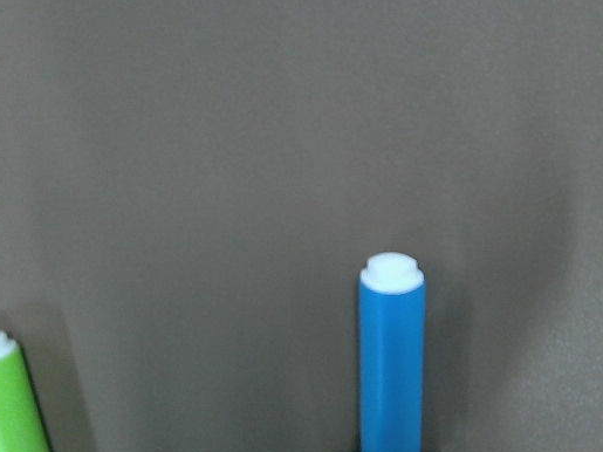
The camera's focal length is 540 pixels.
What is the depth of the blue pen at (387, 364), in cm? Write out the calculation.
True span ≈ 1.5 cm
Opposite edges: (361, 364), (422, 364)
Span in pixels = 422 - 361 = 61 px
Distance = focal length * true span / span in pixels = 540 * 1.5 / 61 = 13.3 cm
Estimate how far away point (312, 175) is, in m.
0.131
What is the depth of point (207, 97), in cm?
12.9
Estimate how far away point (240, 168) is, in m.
0.132
